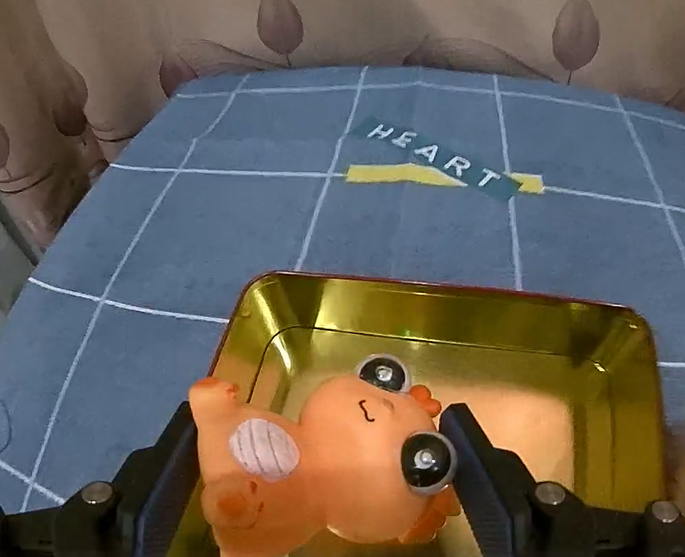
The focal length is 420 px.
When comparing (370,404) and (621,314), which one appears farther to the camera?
(621,314)

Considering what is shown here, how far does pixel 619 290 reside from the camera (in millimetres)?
205

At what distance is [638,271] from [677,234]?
59mm

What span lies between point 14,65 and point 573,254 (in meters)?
0.606

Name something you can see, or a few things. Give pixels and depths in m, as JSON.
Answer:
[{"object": "orange squeeze toy", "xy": [330, 471], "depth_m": 0.098}, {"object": "open gold tin", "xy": [626, 361], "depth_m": 0.151}]

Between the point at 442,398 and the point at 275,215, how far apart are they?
0.517 feet

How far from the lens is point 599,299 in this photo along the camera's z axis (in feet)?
0.671

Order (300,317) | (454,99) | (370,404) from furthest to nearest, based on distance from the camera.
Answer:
(454,99)
(300,317)
(370,404)

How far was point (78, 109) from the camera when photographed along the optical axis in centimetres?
48.6

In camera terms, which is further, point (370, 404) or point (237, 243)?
point (237, 243)

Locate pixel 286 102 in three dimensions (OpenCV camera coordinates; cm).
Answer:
(-5.0, -15.9, 35.6)

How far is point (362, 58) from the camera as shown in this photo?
374 mm

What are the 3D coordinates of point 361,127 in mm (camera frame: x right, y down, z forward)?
(16, -120, 320)

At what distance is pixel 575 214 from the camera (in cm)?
24.3

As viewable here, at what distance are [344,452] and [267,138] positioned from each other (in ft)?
0.926

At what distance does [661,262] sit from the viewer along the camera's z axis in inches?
8.30

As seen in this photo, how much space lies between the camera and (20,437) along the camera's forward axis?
18.6cm

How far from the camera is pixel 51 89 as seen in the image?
432mm
